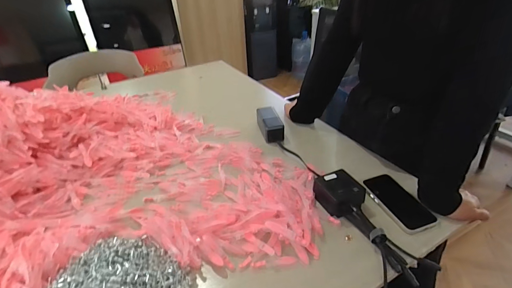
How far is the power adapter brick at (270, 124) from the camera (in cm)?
81.2
